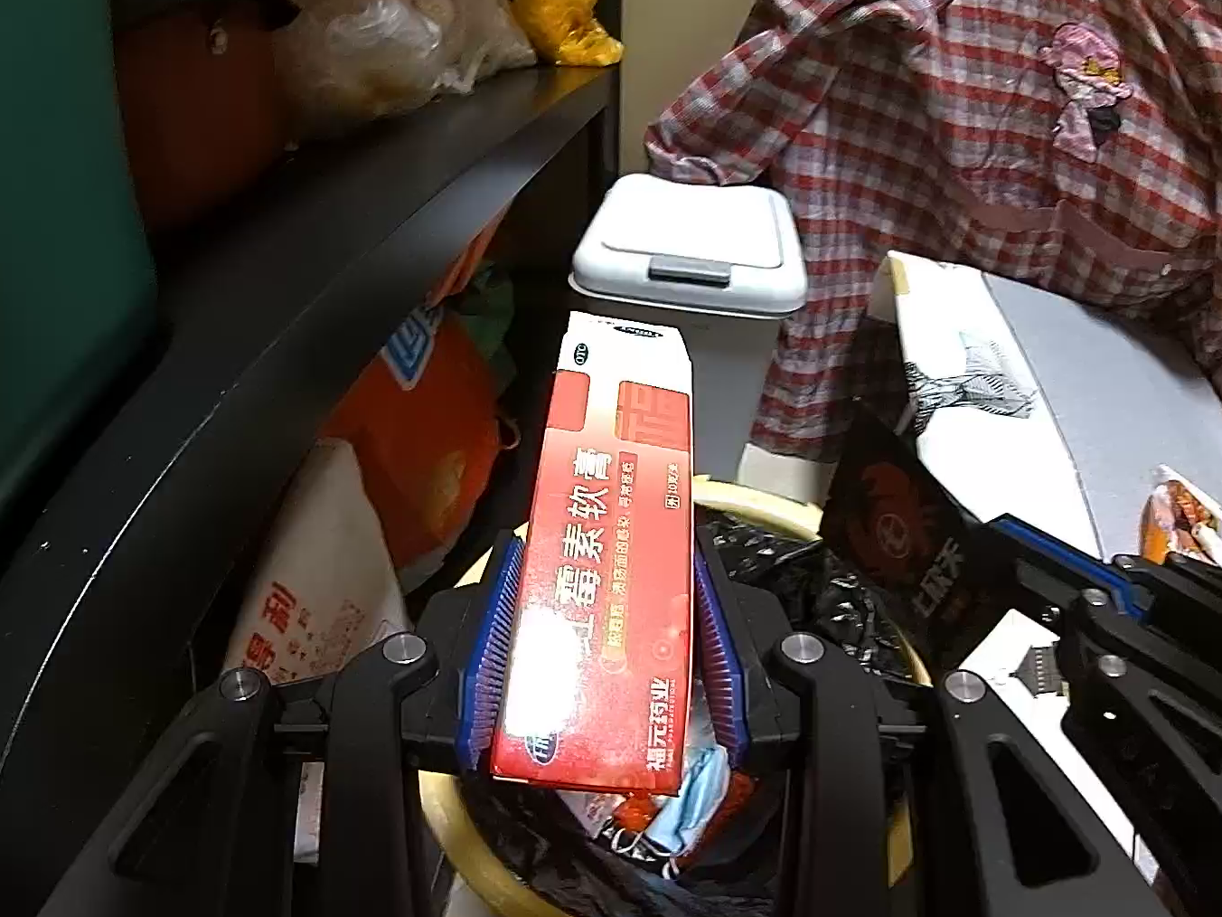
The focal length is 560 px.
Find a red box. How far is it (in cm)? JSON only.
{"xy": [596, 685], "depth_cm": 9.0}
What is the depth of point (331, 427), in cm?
29.5
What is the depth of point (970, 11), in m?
0.38
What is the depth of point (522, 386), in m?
0.69
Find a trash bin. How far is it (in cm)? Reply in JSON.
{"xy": [707, 261], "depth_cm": 42.2}
